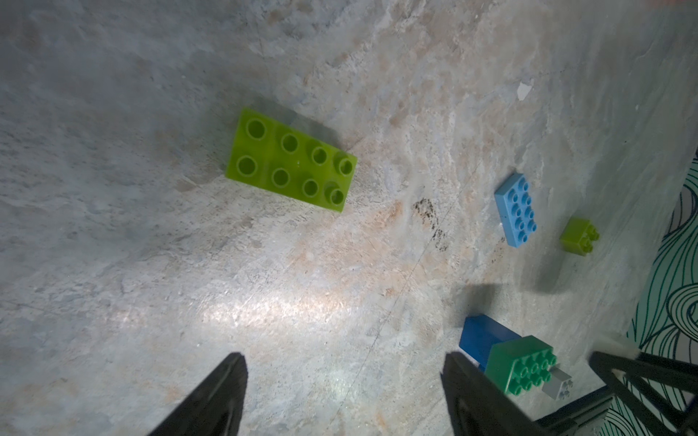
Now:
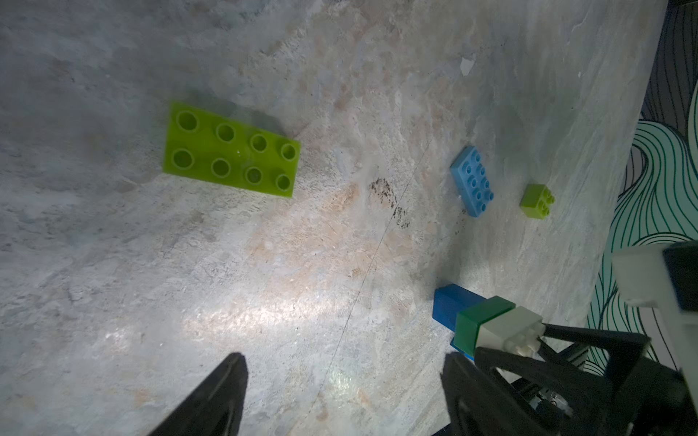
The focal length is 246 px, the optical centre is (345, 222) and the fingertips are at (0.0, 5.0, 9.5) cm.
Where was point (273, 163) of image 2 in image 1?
[329, 177]
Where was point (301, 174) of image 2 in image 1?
[350, 188]
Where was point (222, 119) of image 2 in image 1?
[287, 129]
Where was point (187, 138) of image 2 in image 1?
[253, 145]
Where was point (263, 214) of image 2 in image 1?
[308, 224]
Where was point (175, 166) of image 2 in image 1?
[239, 172]
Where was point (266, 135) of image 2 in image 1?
[326, 148]
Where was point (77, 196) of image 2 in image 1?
[141, 191]
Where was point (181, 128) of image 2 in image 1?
[249, 136]
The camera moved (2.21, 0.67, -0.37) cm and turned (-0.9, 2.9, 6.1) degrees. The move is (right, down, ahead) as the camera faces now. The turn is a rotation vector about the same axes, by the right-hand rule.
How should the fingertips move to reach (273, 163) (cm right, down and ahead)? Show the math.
Same point in image 1: (329, 177)
Lens distortion: small
Without the rotation = (329, 177) rotated by (0.9, -2.9, -6.1) degrees = (311, 175)
Disparity in x = 311 − 273 = 38 px
Pixels from centre = 311 − 345 = -34 px
Depth = (focal length × move right − pixels from centre × move ahead) / disparity = (246 × 2.21 − (-34) × (-0.37)) / 38 = (543.66 − 12.58) / 38 = 531.08 / 38 = 14.0 cm
Right of the camera ≈ -4.1 cm
Down from the camera ≈ -3.2 cm
From the fingertips = (right, down, depth) − fingertips = (-4.1, -3.2, 14.0) − (0.0, 5.0, 9.5) = (-4.1, -8.2, 4.5) cm
Between the fingers? no
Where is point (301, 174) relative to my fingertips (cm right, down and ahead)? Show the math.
Same point in image 1: (350, 188)
Lens distortion: small
Without the rotation = (350, 188) rotated by (0.9, -2.9, -6.1) degrees = (334, 184)
Disparity in x = 334 − 301 = 33 px
Pixels from centre = 334 − 345 = -11 px
Depth = (focal length × move right − pixels from centre × move ahead) / disparity = (246 × 2.21 − (-11) × (-0.37)) / 33 = (543.66 − 4.07) / 33 = 539.59 / 33 = 16.4 cm
Right of the camera ≈ -2.9 cm
Down from the camera ≈ -3.0 cm
From the fingertips = (right, down, depth) − fingertips = (-2.9, -3.0, 16.4) − (0.0, 5.0, 9.5) = (-2.9, -8.0, 6.9) cm
Between the fingers? no
